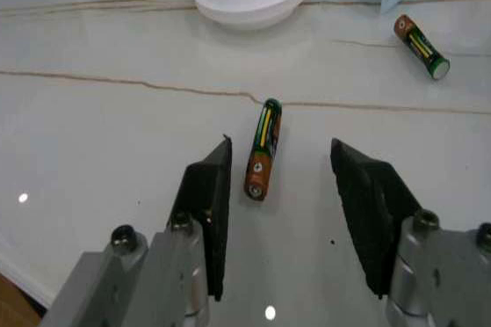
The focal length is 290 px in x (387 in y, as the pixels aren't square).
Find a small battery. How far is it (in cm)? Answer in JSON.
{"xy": [263, 149], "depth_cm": 12.5}
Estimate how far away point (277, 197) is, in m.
0.122
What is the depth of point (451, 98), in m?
0.144
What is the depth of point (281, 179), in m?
0.127
